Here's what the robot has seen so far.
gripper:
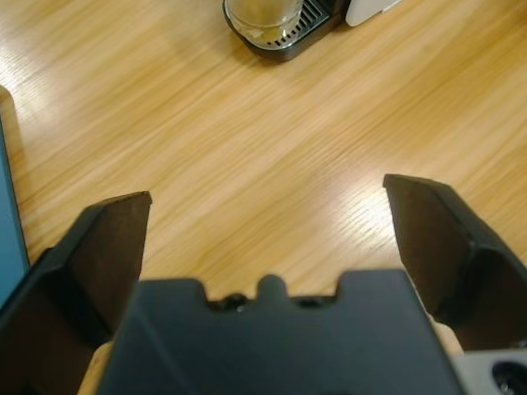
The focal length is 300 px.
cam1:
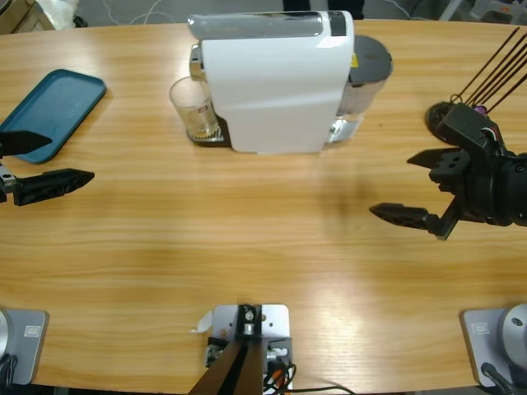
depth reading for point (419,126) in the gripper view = 288 mm.
